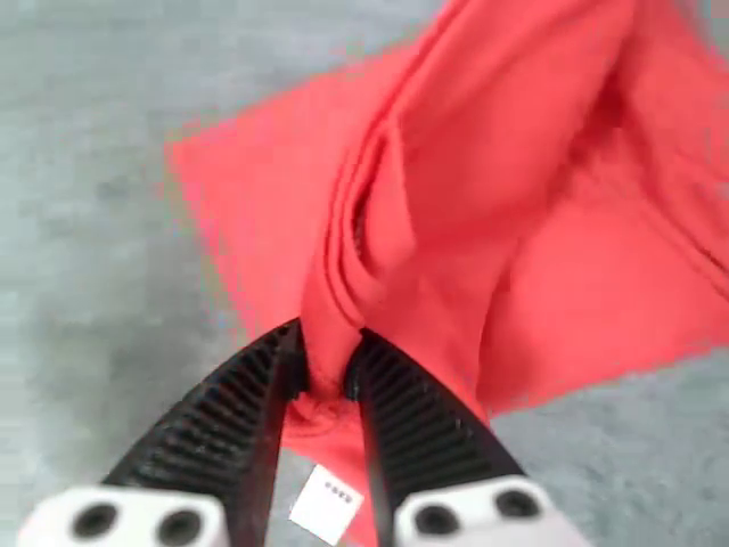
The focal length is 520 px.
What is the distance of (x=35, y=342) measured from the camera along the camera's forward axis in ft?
0.67

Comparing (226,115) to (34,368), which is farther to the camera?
(34,368)

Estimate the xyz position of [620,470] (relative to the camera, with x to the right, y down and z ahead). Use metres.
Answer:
(0.096, 0.075, 0.191)

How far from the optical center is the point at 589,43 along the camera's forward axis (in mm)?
140

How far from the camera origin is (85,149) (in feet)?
0.59

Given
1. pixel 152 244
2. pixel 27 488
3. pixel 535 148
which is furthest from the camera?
pixel 27 488

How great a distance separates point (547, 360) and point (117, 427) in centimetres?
16.9

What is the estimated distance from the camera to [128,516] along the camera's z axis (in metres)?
0.07

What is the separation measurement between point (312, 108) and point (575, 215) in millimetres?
90

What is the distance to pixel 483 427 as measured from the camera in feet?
0.31

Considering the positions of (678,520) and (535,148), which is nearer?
(535,148)

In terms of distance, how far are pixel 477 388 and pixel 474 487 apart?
100 millimetres

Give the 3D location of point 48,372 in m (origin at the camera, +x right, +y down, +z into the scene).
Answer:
(-0.125, 0.042, 0.209)

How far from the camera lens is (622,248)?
16.1 centimetres

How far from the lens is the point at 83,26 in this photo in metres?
0.17

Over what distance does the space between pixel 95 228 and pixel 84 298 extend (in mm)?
28

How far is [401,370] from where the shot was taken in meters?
0.11

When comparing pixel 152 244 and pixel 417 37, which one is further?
pixel 152 244

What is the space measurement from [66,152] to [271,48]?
0.08 m

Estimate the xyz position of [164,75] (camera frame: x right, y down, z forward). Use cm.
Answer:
(-6.3, -6.2, 16.9)

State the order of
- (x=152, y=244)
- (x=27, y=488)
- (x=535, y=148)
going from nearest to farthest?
(x=535, y=148) → (x=152, y=244) → (x=27, y=488)

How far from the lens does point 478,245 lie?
16.4 centimetres

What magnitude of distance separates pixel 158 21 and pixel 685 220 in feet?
0.57
